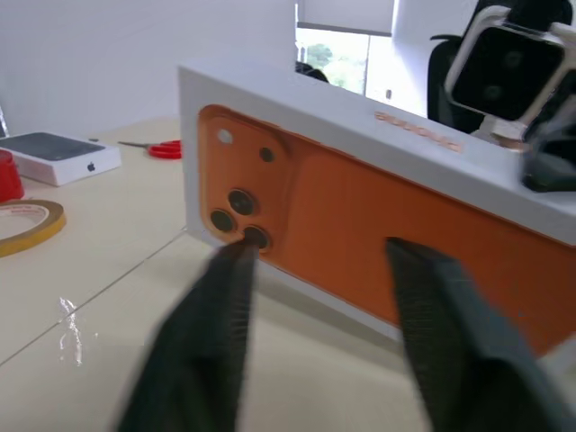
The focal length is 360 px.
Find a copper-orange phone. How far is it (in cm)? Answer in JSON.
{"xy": [310, 195], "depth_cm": 14.9}
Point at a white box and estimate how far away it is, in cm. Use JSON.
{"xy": [466, 175], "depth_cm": 11.4}
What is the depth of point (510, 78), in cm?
17.1
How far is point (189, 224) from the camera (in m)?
0.194
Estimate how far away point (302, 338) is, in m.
0.206
